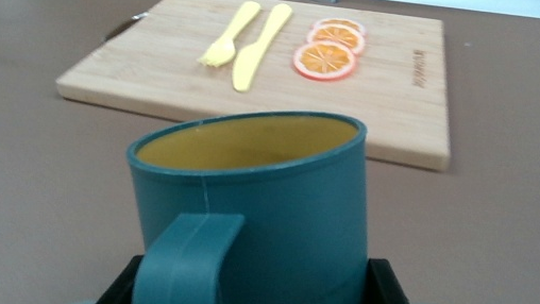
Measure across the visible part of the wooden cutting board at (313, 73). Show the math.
Actual size ≈ 32.7 cm
Opposite edges: (114, 37), (446, 97)
Apparent size = √((446 − 114)² + (97 − 37)²) = 337 px
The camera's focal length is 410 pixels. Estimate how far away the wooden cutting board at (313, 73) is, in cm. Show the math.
Distance from the camera = focal length × actual size / apparent size = 410 × 32.7 / 337 = 39.8 cm
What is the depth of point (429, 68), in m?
0.385
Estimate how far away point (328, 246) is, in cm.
11.7
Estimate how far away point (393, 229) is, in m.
0.261
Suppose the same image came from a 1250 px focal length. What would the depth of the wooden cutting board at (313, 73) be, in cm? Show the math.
Distance from the camera = focal length × actual size / apparent size = 1250 × 32.7 / 337 = 121.3 cm
